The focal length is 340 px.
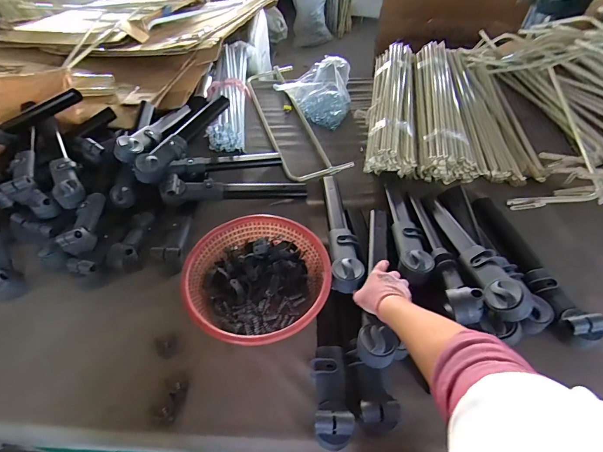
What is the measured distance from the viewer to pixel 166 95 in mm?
1176

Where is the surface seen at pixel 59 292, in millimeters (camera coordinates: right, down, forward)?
(-653, 179, 883)

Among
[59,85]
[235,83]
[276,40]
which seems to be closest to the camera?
[59,85]

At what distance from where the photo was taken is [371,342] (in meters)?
0.587

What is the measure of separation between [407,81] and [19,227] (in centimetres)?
125.7

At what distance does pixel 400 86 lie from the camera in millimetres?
1154

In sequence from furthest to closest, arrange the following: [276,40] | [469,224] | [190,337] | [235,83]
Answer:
[276,40] → [235,83] → [469,224] → [190,337]

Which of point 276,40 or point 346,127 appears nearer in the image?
point 346,127

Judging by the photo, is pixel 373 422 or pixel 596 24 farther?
pixel 596 24

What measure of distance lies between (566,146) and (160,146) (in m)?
1.178

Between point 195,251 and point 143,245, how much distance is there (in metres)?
0.187

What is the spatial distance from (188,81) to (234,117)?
0.285 metres

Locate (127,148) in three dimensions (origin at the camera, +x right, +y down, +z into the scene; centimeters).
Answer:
(-46.5, -20.8, 88.5)

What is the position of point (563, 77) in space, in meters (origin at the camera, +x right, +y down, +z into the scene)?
(0.941, -0.534, 1.256)

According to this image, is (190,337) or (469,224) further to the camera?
(469,224)

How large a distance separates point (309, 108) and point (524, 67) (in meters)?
0.854

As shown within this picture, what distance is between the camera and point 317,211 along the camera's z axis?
0.929 meters

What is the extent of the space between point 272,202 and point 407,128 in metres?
0.455

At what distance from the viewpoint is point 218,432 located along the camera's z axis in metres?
0.639

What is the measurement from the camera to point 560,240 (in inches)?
33.96

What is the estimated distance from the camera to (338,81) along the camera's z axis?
3.951 feet

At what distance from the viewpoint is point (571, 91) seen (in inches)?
46.86

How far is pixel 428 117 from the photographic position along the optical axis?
3.499 ft
